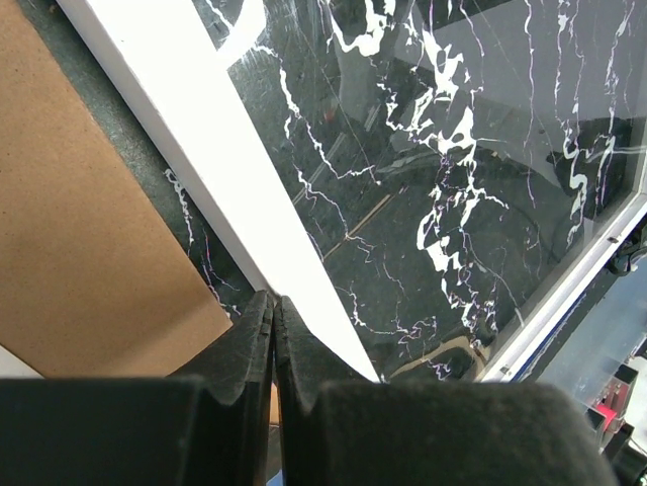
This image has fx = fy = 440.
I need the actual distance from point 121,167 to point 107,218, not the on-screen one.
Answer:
1.5cm.
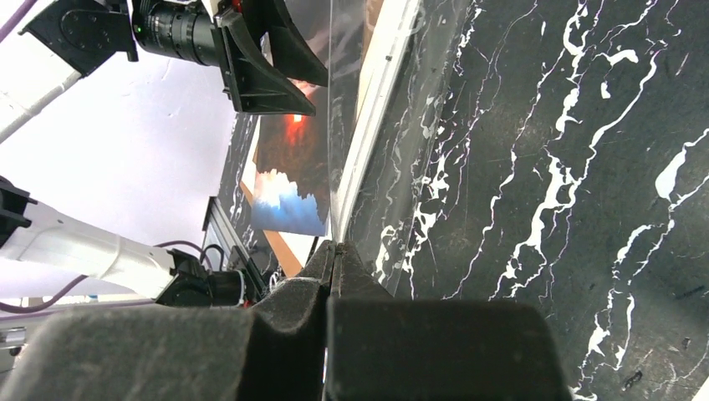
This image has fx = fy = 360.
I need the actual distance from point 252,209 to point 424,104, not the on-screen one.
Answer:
41.9cm.
